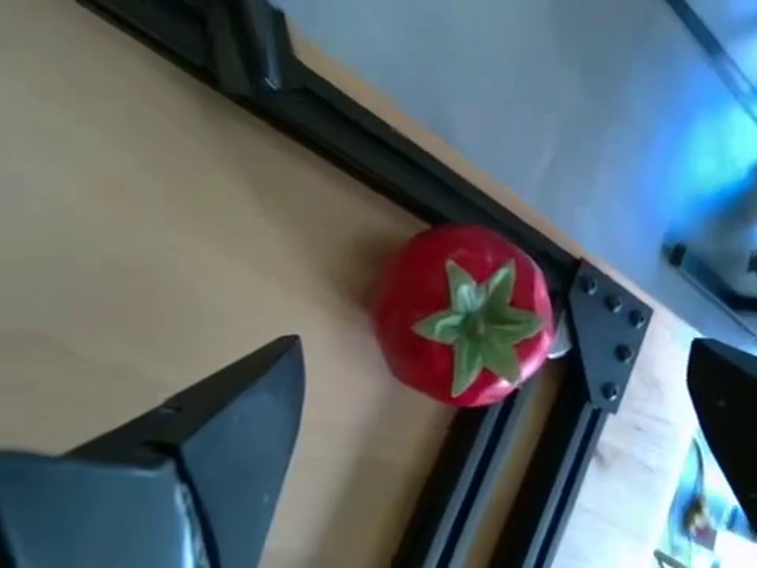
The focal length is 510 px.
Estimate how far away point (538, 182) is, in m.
1.362
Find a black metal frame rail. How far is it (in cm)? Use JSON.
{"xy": [221, 37], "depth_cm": 17.1}
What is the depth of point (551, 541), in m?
0.266
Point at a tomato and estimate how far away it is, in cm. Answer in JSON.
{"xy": [462, 306], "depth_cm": 17.9}
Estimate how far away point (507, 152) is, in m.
1.302
